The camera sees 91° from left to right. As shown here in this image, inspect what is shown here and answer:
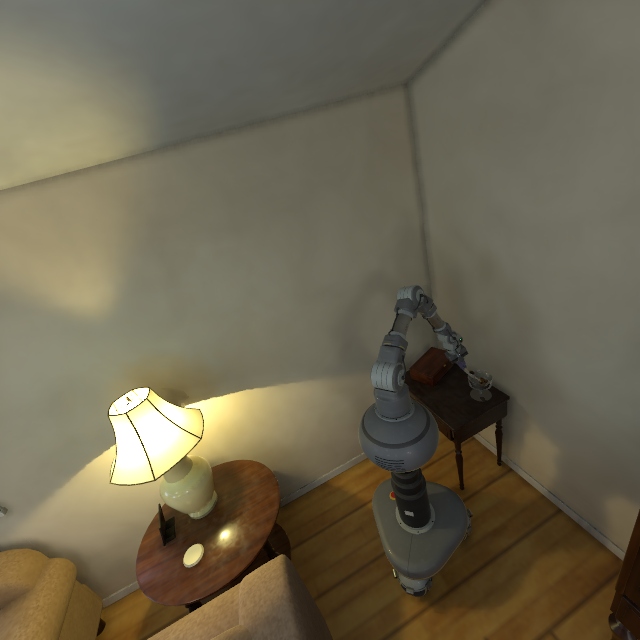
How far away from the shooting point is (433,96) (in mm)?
1400

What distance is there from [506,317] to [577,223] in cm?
55.1

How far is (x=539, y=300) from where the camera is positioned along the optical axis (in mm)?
1323

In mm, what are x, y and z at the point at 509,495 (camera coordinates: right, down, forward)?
(1102, 1020, 1826)

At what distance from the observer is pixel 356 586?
1.642m

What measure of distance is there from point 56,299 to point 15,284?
0.134m

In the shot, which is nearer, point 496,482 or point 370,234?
point 370,234

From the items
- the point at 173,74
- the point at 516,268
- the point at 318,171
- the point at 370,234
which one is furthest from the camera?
the point at 370,234

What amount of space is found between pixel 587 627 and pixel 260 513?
1.453 m

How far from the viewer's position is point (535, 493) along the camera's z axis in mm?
1799

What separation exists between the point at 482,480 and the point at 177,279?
6.858ft

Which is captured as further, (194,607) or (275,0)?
(194,607)

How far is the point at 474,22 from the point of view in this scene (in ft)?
3.668

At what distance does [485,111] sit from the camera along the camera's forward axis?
3.972 feet

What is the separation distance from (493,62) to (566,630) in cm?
226.5

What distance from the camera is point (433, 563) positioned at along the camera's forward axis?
4.685ft

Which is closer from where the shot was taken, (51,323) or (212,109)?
(212,109)

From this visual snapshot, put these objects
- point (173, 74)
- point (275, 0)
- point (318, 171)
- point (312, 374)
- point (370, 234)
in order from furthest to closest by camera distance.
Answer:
point (312, 374) → point (370, 234) → point (318, 171) → point (173, 74) → point (275, 0)

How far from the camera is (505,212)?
1.304m

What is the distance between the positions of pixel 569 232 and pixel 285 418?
163.0cm

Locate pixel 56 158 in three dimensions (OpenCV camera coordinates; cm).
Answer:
(-87.6, -53.7, 104.4)

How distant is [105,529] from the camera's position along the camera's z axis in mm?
1714

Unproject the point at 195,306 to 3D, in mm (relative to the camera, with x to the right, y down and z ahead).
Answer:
(-592, -64, 1492)
